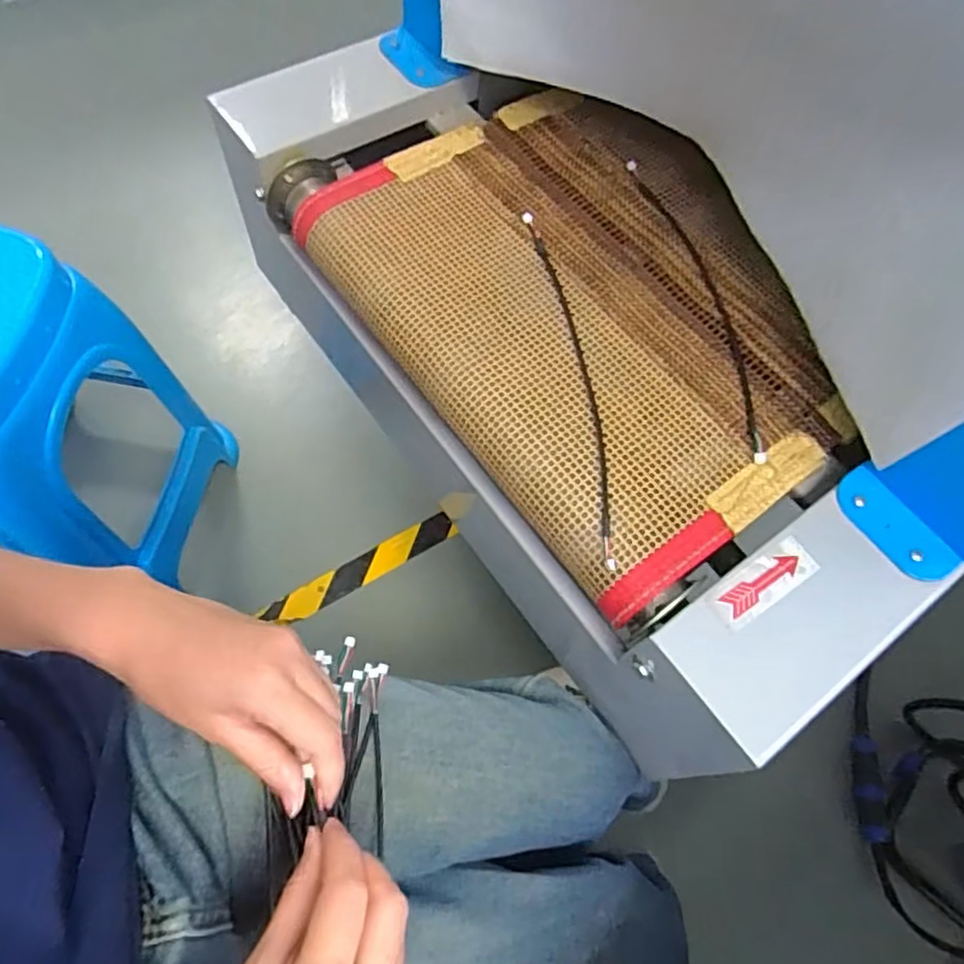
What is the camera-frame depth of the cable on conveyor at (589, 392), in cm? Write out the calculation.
Edge pixels: (531, 212), (617, 569)
Actual size parallel to the image plane: about 25.4 cm
Size in pixels = sqrt((617 - 531)^2 + (569 - 212)^2) = 367 px
Focal length: about 670 px
Depth = focal length * actual size / size in pixels = 670 * 25.4 / 367 = 46.4 cm
